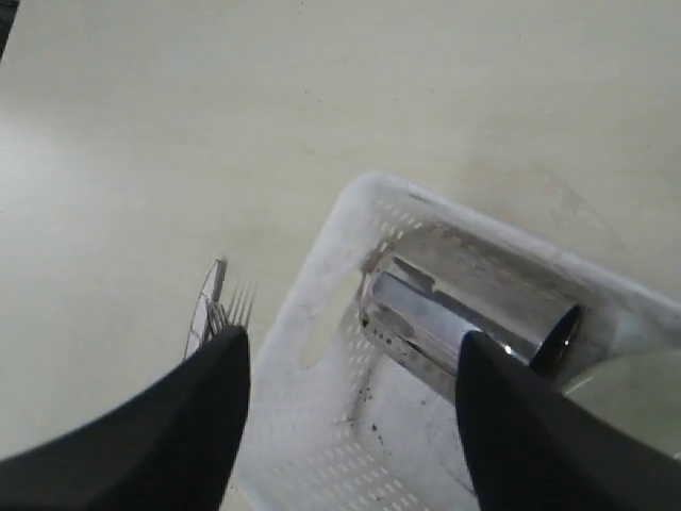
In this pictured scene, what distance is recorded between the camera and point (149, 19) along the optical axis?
483 mm

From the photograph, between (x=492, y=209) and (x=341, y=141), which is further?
(x=341, y=141)

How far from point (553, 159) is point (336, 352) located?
152 mm

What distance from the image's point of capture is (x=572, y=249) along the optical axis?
0.247 meters

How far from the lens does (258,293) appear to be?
13.80 inches

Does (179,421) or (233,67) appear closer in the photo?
(179,421)

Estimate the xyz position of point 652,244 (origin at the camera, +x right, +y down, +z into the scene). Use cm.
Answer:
(13.6, 0.4, 22.9)

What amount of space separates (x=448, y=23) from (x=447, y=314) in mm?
184

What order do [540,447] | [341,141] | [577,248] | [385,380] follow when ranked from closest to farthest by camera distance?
[540,447], [577,248], [385,380], [341,141]

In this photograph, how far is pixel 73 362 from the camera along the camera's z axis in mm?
454

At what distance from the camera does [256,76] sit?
0.391 meters

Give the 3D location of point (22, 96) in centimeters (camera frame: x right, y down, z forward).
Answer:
(-35.7, -15.7, 59.7)

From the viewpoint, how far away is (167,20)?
46.8cm

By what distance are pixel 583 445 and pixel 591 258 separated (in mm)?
190

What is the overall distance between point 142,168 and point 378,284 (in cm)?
29.6

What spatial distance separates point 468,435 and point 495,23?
0.818 feet

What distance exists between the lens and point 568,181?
254 mm

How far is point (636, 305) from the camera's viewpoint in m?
0.227

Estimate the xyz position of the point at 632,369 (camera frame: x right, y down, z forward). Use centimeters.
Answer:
(11.3, 5.2, 20.4)

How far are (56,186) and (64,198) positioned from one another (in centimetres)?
2.1

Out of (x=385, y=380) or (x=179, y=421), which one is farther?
(x=385, y=380)

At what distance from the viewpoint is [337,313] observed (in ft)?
0.974

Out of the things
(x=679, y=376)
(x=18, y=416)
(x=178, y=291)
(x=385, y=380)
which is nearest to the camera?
(x=679, y=376)
